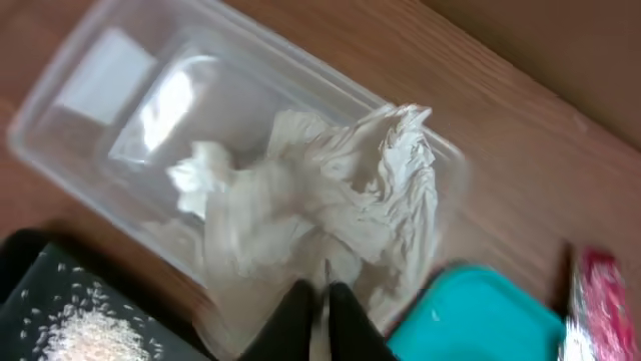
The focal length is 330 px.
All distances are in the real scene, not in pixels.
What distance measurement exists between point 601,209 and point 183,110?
458mm

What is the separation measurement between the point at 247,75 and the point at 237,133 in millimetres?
66

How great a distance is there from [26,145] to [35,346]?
22.1 centimetres

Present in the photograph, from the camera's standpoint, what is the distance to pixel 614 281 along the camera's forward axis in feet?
1.062

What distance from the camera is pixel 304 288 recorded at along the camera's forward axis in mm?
87

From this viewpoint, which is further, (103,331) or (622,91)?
(103,331)

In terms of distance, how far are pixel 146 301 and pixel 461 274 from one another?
325mm

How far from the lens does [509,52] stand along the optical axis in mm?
349

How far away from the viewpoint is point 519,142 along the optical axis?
0.348 metres

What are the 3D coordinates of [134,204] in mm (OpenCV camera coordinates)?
(-201, 24, 347)

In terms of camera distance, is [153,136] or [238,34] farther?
[153,136]

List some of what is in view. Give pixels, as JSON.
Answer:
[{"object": "crumpled white napkin", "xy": [331, 191]}]

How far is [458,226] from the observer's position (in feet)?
1.115

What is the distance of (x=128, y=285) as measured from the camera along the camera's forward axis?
1.115ft

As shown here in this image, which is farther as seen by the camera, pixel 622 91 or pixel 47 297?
pixel 47 297

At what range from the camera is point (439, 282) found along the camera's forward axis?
32.8cm

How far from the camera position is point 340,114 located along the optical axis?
0.341 m

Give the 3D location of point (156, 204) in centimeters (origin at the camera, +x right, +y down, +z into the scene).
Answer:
(-17.7, 2.4, 34.6)
